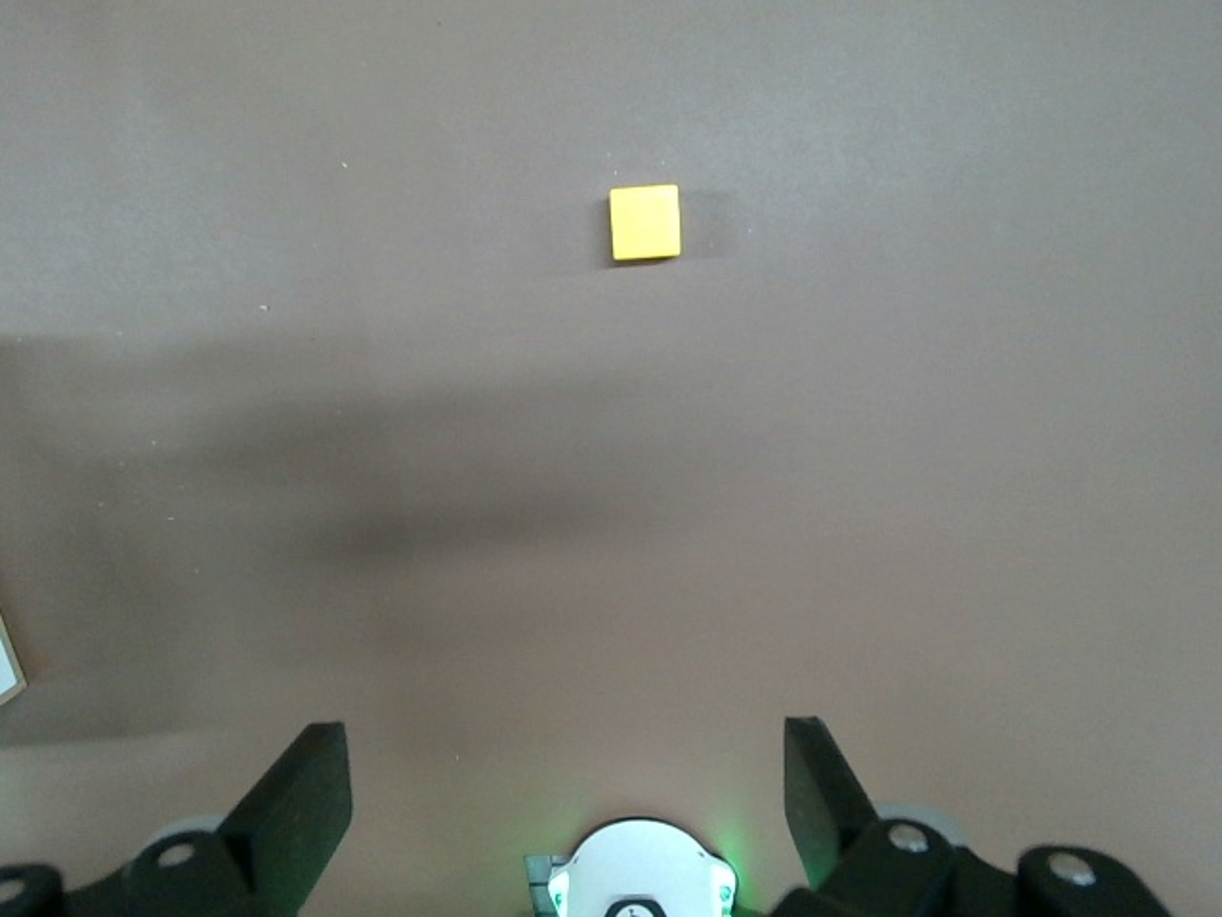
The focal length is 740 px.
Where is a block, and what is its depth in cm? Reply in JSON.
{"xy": [648, 224], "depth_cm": 55.0}
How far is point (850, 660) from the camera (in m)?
0.675
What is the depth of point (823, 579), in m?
0.655
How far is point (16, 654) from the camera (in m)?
0.711
